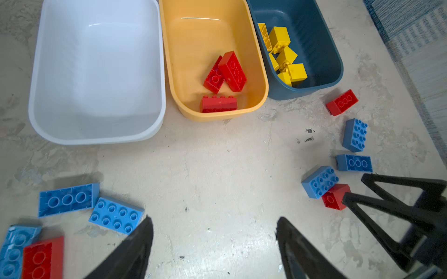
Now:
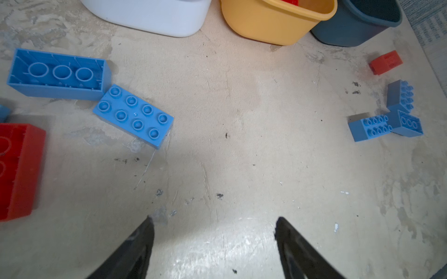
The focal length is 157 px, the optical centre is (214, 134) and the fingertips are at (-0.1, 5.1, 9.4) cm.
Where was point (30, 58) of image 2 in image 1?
[48, 196]
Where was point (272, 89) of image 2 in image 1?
[224, 159]
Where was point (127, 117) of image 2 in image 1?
[110, 221]
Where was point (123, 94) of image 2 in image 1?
[106, 203]
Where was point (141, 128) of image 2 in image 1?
[119, 227]
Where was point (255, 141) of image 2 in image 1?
[209, 209]
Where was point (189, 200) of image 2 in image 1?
[159, 265]
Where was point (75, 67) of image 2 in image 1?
[75, 192]
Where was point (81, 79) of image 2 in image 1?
[79, 202]
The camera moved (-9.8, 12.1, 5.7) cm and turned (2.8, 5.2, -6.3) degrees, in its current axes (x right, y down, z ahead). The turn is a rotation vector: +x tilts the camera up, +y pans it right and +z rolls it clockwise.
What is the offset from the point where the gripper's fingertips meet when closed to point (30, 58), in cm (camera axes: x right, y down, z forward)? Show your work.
Same point in image 1: (48, 196)
Lens distortion: small, but non-square pixels can throw off triangulation
Depth by eye ≈ 13.3 cm
Right of the camera ≈ -15.7 cm
Down from the camera ≈ -6.1 cm
From the fingertips = (right, down, depth) - fingertips = (-15.7, -6.1, 13.3) - (-0.1, 5.1, 9.4) = (-15.6, -11.2, 3.9) cm
Between the fingers? no
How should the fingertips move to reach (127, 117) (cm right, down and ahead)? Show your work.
Same point in image 1: (110, 221)
Lens distortion: small, but non-square pixels can throw off triangulation
Depth by eye ≈ 14.2 cm
Right of the camera = (x - centre x) · depth / focal length = (127 - 214) · 14.2 / 157 = -7.9 cm
Down from the camera = (y - centre y) · depth / focal length = (117 - 134) · 14.2 / 157 = -1.5 cm
From the fingertips = (right, down, depth) - fingertips = (-7.9, -1.5, 14.2) - (-0.1, 5.1, 9.4) = (-7.8, -6.6, 4.8) cm
Between the fingers? no
